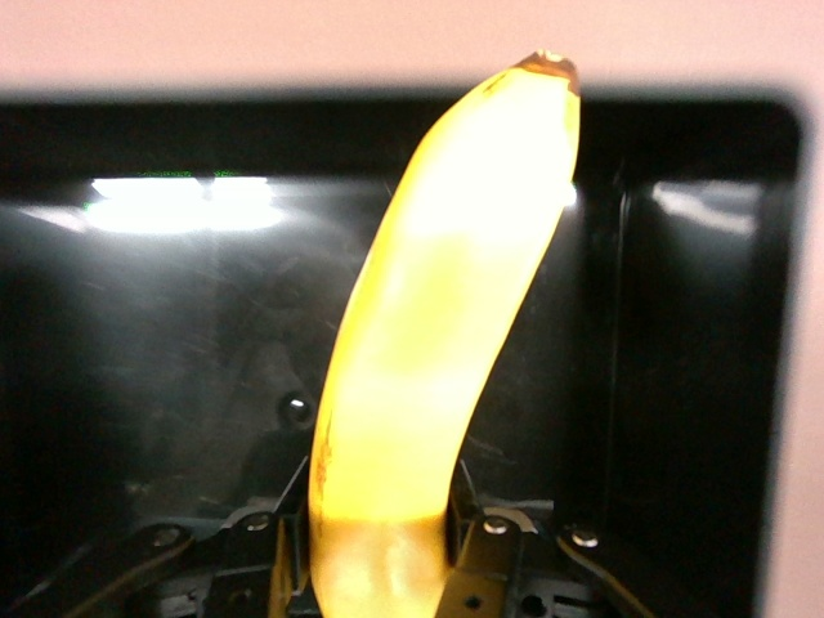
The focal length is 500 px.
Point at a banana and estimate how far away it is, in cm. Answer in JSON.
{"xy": [468, 225], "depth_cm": 10.2}
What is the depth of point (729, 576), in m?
0.169
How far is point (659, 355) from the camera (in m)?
0.203
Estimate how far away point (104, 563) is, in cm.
10.1
